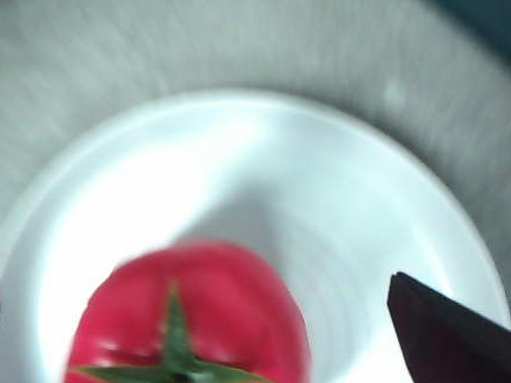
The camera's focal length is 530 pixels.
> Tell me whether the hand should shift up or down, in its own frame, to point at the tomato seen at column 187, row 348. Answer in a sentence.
Move down.
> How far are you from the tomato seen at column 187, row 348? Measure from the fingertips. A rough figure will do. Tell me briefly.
1 inch in a straight line.
